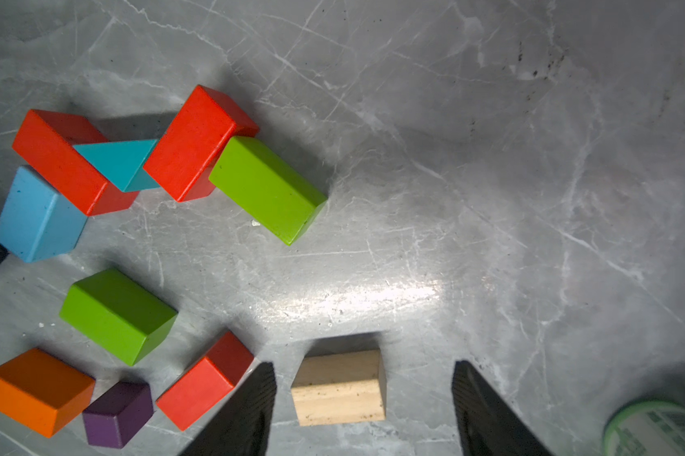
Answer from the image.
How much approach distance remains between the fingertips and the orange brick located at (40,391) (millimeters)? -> approximately 73 mm
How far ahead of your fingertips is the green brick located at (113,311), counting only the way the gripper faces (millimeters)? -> approximately 79 mm
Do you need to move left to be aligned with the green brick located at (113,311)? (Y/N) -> Y
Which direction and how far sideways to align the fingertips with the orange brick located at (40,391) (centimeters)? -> 24.6 cm to the left
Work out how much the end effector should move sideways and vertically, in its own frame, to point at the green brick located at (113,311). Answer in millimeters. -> 164 mm to the left, then 47 mm down
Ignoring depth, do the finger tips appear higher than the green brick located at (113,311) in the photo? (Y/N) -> N
